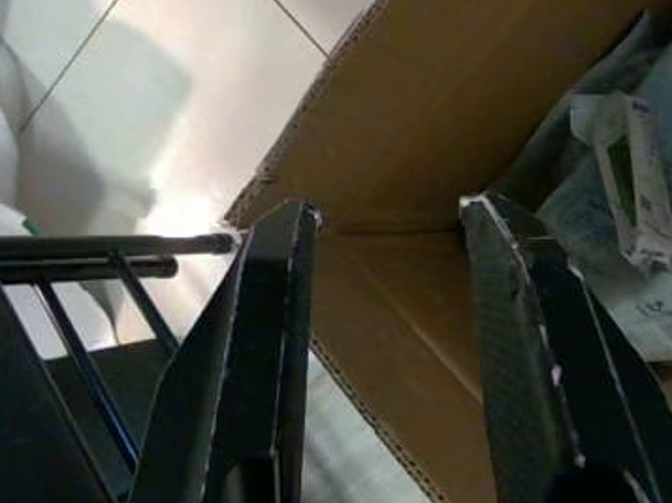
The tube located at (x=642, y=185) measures 3.6 cm across.
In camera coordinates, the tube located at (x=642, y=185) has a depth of 42.6 cm.
